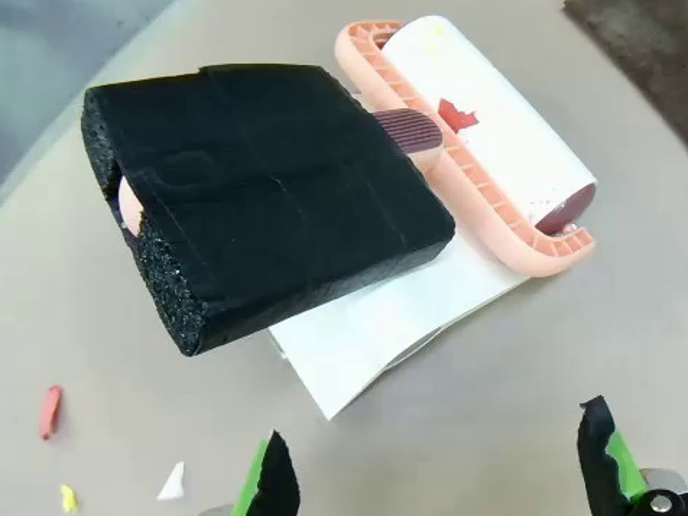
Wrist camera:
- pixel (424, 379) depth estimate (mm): 235
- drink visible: no
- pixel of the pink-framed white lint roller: (493, 123)
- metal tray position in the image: metal tray not visible
